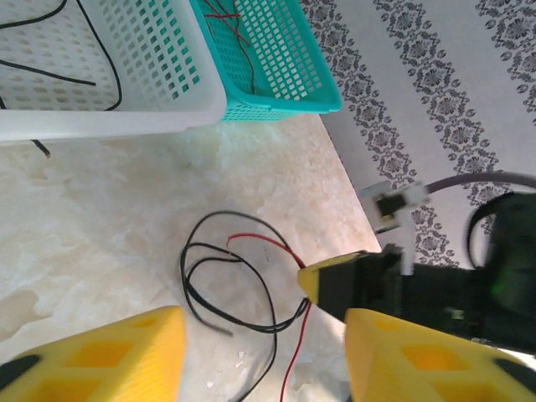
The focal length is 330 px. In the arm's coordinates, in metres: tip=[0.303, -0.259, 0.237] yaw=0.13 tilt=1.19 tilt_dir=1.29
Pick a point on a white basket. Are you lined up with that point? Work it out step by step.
White basket: at (153, 41)
Spot straight below the gripper: (38, 370)
Error right in the image ≈ -0.014 m (as if seen from straight overhead; perspective puts the point's pixel right of the landing spot)
Error up in the image ≈ 0.287 m
Image right, in the arm's axes = (cos(yaw), sin(yaw)) = (cos(0.13), sin(0.13)) = (0.992, 0.130)
Image up, in the arm's axes = (-sin(yaw), cos(yaw)) = (-0.130, 0.992)
Move = error right × image right + error up × image up = -0.014 × (0.992, 0.130) + 0.287 × (-0.130, 0.992) = (-0.051, 0.283) m
Target = tip + move = (0.303, -0.259) + (-0.051, 0.283) = (0.252, 0.024) m
Distance to move = √((-0.051)² + 0.283²) = 0.288 m
Lined up (within 0.02 m)? 0.288 ≥ 0.02, so no
